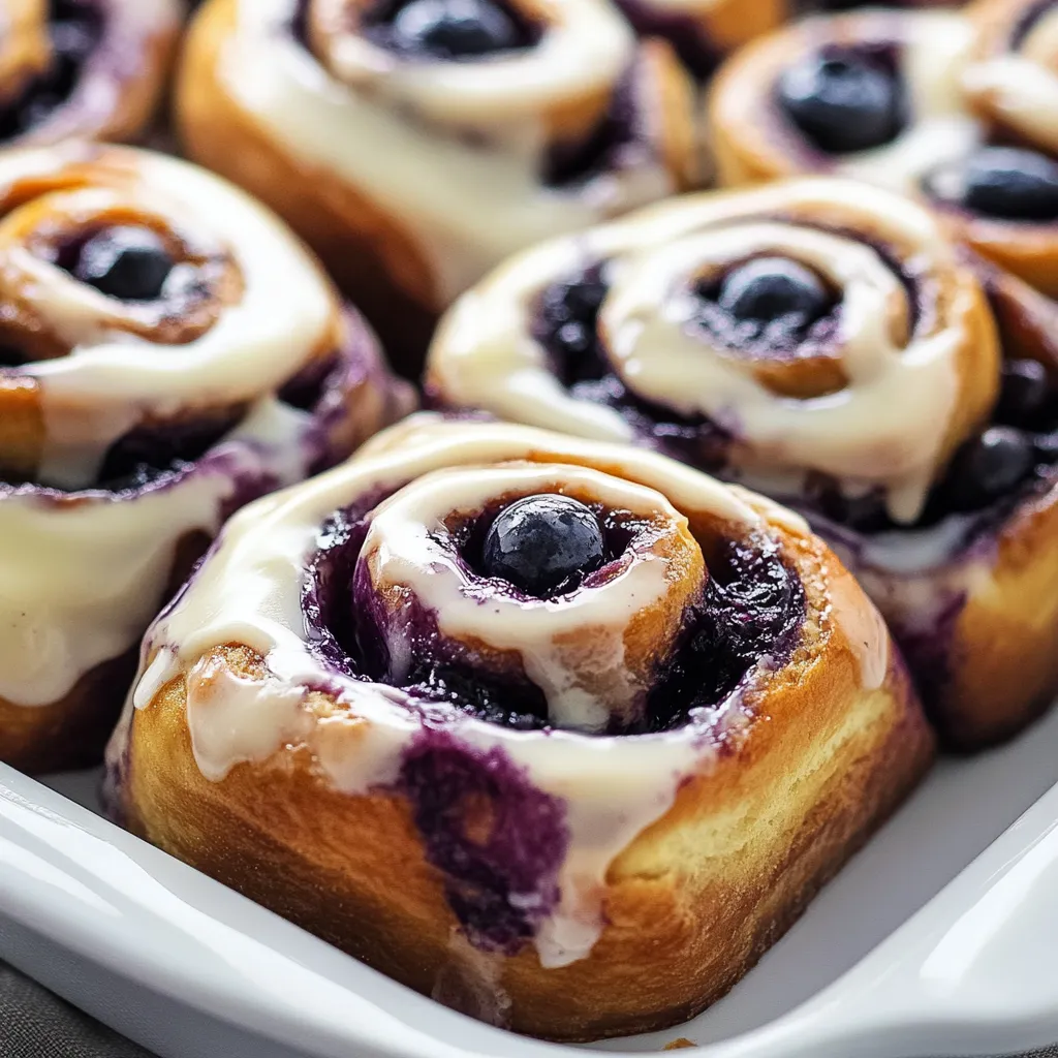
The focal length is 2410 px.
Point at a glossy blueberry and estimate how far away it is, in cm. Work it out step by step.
Position in the image: (543, 545)
Opposite edges: (481, 555), (602, 535)
Apparent span = √((602 - 481)² + (555 - 535)²) = 123 px
Actual span ≈ 1.3 cm
Distance from the camera = focal length × actual span / apparent span = 2410 × 1.3 / 123 = 25.5 cm
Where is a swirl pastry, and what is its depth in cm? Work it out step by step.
Position in the image: (522, 720)
Opposite edges: (134, 695), (928, 758)
Apparent span = √((928 - 134)² + (758 - 695)²) = 796 px
Actual span ≈ 8.5 cm
Distance from the camera = focal length × actual span / apparent span = 2410 × 8.5 / 796 = 25.7 cm
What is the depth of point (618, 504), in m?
0.267
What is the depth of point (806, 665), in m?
0.262
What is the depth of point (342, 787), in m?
0.248
